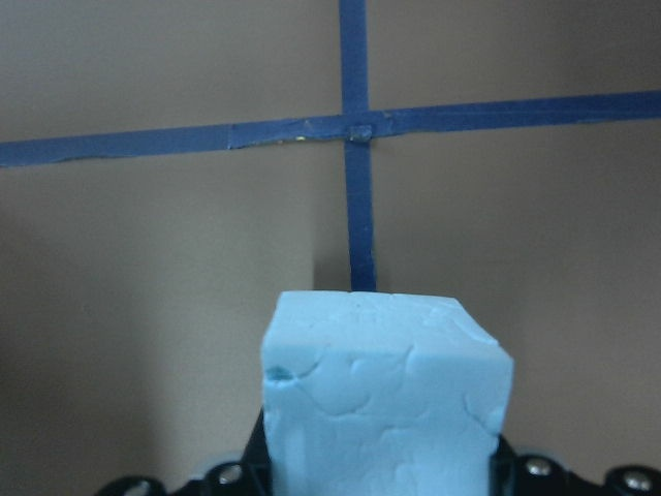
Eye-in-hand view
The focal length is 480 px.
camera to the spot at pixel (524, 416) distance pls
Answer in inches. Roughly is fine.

approx. 8 in

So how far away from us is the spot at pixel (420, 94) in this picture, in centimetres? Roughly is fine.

approx. 18 cm

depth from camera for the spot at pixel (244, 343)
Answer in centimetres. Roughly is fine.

approx. 20 cm

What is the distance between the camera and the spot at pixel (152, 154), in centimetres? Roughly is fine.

approx. 19 cm

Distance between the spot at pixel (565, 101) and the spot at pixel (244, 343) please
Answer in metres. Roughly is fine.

approx. 0.16 m

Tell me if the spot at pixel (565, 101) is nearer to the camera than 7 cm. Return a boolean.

false

